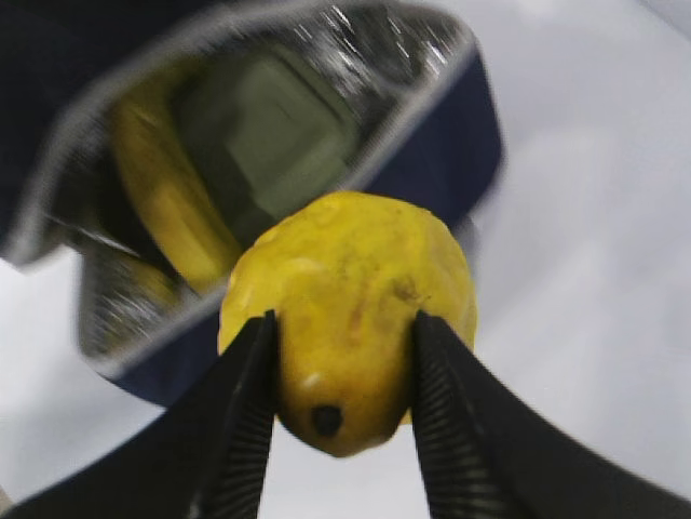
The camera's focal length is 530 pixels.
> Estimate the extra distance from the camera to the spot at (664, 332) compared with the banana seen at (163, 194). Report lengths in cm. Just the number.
6.7
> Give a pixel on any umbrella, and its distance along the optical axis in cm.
Not visible.
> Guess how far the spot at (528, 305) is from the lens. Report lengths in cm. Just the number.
37.6
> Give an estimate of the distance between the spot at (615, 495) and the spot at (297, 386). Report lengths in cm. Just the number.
6.2
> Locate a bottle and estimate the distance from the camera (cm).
Not found.
